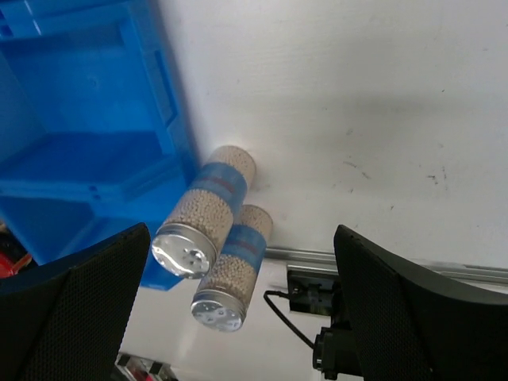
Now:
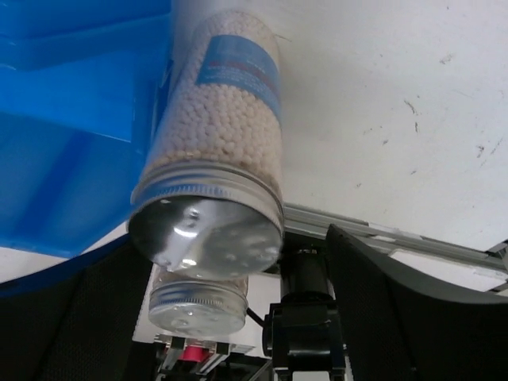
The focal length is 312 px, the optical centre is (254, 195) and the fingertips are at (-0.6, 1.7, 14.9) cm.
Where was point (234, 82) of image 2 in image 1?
[198, 187]
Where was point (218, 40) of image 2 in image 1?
[204, 167]
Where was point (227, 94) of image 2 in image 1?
[192, 193]
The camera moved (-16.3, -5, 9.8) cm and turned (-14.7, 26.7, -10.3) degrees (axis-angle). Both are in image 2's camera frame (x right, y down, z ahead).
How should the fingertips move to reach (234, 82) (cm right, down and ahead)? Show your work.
Match in image 1: (198, 187)
Lens distortion: small
With the camera's turn undone = (198, 187) rotated by (14.7, -26.7, 10.3) degrees = (24, 62)
Disparity in x = 24 - 234 = -210 px
Pixels from centre = 24 - 254 = -230 px
Depth = (focal length × move right - pixels from centre × move ahead) / disparity = (312 × (-16.3) - (-230) × 9.8) / (-210) = (-5085.6 - (-2254)) / (-210) = -2831.6 / (-210) = 13.5 cm
Right of the camera = (x - centre x) × depth / focal length = (234 - 254) × 13.5 / 312 = -0.9 cm
Down from the camera = (y - centre y) × depth / focal length = (82 - 195) × 13.5 / 312 = -4.9 cm
From the fingertips = (right, down, depth) - fingertips = (-0.9, -4.9, 13.5) - (-0.6, 1.7, 14.9) = (-0.3, -6.6, -1.4) cm
Would the fingertips close on that exact spot? no
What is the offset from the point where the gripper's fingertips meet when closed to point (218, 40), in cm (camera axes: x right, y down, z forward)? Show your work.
Match in image 1: (204, 167)
Lens distortion: small
With the camera's turn undone = (204, 167) rotated by (14.7, -26.7, 10.3) degrees = (35, 38)
Disparity in x = 35 - 218 = -183 px
Pixels from centre = 35 - 254 = -219 px
Depth = (focal length × move right - pixels from centre × move ahead) / disparity = (312 × (-16.3) - (-219) × 9.8) / (-183) = (-5085.6 - (-2146.2)) / (-183) = -2939.4 / (-183) = 16.1 cm
Right of the camera = (x - centre x) × depth / focal length = (218 - 254) × 16.1 / 312 = -1.9 cm
Down from the camera = (y - centre y) × depth / focal length = (40 - 195) × 16.1 / 312 = -8.0 cm
From the fingertips = (right, down, depth) - fingertips = (-1.9, -8.0, 16.1) - (-0.6, 1.7, 14.9) = (-1.3, -9.7, 1.2) cm
Would the fingertips close on that exact spot? no
